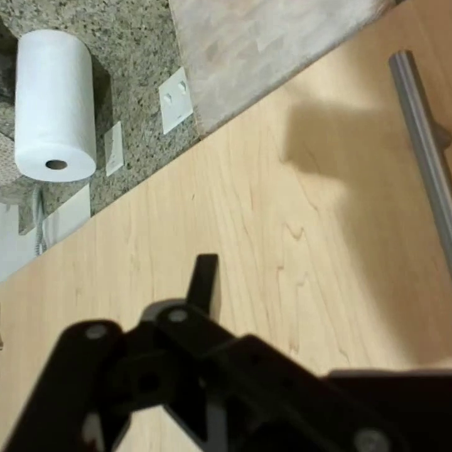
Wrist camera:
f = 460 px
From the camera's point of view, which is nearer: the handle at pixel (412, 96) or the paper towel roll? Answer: The handle is nearer the lens.
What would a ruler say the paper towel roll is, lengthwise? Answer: Maybe 12.7in.
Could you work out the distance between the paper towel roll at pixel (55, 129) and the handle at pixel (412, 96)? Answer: Approximately 33.7in.
